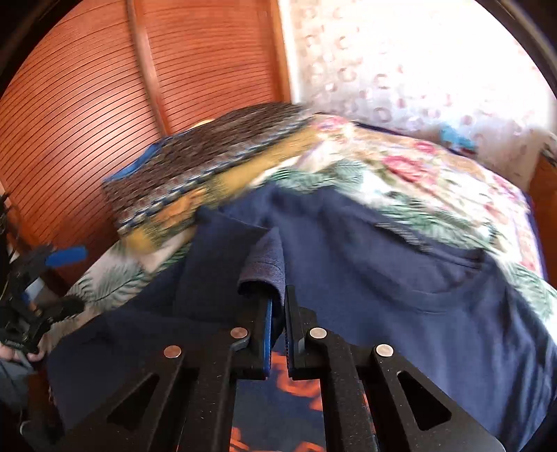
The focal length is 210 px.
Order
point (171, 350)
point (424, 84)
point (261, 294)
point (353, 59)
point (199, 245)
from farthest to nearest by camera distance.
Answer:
point (353, 59), point (424, 84), point (199, 245), point (261, 294), point (171, 350)

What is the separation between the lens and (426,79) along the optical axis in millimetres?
1014

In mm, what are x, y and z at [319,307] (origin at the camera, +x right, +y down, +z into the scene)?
(33, 62, 174)

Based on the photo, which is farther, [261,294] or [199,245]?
[199,245]

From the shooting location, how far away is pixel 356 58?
1225mm

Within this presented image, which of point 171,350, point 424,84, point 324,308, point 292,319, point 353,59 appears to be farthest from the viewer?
point 353,59

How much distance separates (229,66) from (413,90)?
1392 mm

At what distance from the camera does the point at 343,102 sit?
1.599m

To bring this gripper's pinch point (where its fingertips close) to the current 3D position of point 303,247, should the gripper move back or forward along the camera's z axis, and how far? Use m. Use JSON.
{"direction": "forward", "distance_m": 0.092}

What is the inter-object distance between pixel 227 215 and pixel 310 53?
2.015m

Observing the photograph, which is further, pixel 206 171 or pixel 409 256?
pixel 206 171

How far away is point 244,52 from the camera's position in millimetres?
733

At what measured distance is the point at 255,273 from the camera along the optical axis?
110 mm

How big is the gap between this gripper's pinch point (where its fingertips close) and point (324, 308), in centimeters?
6.3

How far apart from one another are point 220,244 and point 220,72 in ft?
2.930

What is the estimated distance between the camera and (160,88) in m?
0.547

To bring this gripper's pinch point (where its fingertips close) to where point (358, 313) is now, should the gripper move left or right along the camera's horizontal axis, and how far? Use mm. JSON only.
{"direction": "right", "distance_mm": 64}

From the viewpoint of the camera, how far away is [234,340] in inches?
2.79

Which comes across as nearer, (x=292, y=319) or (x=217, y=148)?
(x=292, y=319)

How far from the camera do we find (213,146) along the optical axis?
0.278 meters

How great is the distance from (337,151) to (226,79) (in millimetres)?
616

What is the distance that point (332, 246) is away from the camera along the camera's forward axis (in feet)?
0.718

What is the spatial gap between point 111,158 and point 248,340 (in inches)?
31.75

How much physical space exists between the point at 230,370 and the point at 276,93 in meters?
1.290

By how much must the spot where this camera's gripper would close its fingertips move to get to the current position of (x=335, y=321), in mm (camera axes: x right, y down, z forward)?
(44, 34, 33)

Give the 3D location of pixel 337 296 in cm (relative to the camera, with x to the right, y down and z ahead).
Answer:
(5.0, 5.4, 17.9)

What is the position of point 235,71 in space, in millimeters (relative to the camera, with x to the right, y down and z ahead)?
(-209, -752, 755)
